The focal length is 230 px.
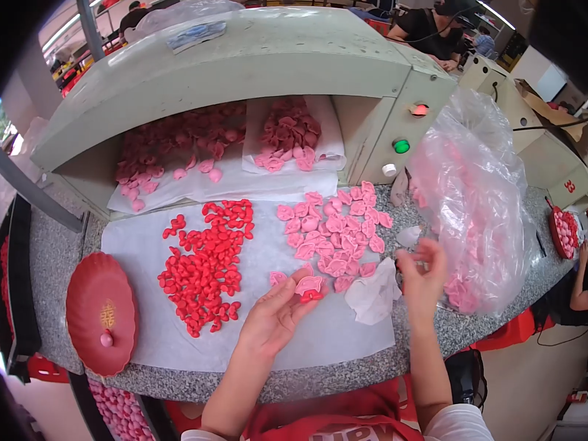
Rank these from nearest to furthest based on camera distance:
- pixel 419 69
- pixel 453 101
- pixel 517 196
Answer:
pixel 419 69 → pixel 517 196 → pixel 453 101

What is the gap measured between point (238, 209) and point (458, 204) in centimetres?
39.0

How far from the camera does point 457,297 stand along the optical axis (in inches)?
13.54

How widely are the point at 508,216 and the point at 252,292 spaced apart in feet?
1.624

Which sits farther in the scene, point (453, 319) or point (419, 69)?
point (453, 319)

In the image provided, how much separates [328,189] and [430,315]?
290 millimetres

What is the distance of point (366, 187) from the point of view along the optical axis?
43.9 centimetres

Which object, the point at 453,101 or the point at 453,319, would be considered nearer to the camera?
the point at 453,319

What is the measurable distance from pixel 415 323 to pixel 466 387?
0.489 m

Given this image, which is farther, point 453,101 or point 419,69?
point 453,101

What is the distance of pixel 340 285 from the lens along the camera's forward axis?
0.361m

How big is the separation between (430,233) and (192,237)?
478mm

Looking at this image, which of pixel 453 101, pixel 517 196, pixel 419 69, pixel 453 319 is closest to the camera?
pixel 419 69

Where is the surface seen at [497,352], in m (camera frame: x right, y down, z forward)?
(0.852, 0.546, 0.528)

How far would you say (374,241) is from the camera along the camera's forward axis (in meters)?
0.393

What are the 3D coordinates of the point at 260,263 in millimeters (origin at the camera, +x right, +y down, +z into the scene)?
(-59, 74, 383)

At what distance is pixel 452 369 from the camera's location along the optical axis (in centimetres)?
43.0

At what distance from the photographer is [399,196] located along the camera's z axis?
41.8 centimetres

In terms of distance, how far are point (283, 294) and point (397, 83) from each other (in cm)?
31.0

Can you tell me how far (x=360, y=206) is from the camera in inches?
16.57

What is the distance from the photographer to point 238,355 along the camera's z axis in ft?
0.803

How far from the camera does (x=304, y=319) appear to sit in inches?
13.65

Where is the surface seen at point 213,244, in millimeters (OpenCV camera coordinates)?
(-139, 39, 367)
